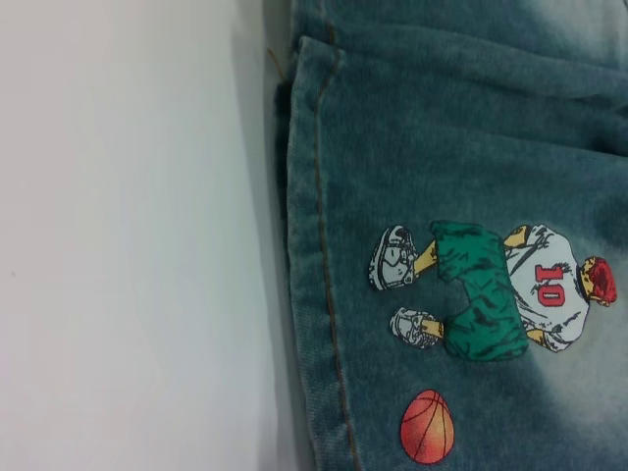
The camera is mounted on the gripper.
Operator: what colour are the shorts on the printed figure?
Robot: green with black markings
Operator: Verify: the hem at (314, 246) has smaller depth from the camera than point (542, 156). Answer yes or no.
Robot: Yes
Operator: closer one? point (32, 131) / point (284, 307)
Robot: The closer one is point (32, 131).
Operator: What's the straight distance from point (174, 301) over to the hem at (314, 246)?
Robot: Just about 5.4 cm.
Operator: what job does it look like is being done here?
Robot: it looks like some clothing or fabric is being handled, maybe folded or straightened out, though the photo doesn't show which.
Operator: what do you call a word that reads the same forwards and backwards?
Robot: it's called a palindrome.
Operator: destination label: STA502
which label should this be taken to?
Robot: it should go to STA502.
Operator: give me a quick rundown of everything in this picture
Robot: a piece of blue denim with brownish stitching along its edge lies on a plain white surface. it has a cartoon print of a player seen from behind, with a ball printed nearby. the denim is layered or folded toward the top, and some patches look faded.
